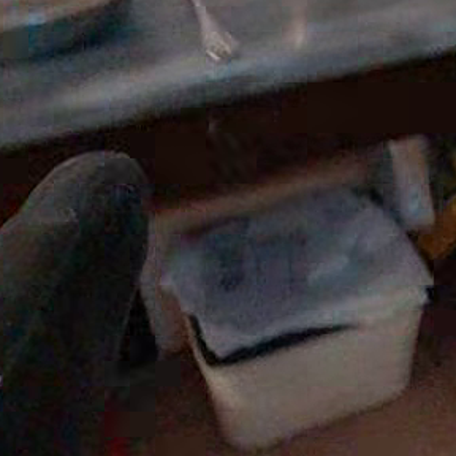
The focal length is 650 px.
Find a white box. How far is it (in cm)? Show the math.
Position in the image: (323, 379)
Endpoints: (207, 387), (411, 372)
Apparent size = √((411 - 207)² + (387 - 372)²) = 205 px
True size ≈ 29.8 cm
Distance from the camera = focal length × true size / apparent size = 650 × 29.8 / 205 = 94.5 cm
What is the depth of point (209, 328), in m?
0.800
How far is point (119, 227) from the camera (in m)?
0.086
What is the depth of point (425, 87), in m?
0.425
